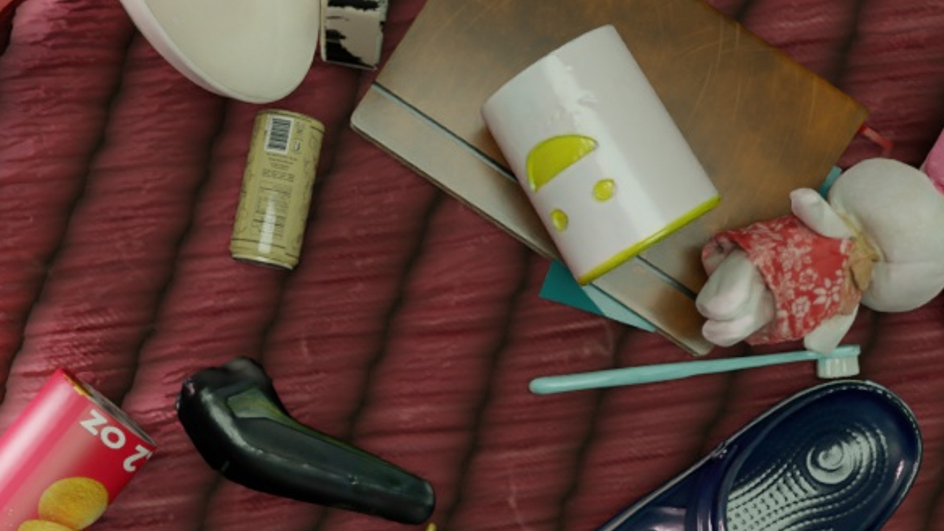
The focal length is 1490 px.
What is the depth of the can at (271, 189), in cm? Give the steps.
Endpoints: (293, 111), (261, 264)
Actual size: about 8.4 cm
Size in pixels = sqrt((293 - 261)^2 + (264 - 111)^2) = 156 px
Depth = focal length * actual size / size in pixels = 1490 * 8.4 / 156 = 80.2 cm
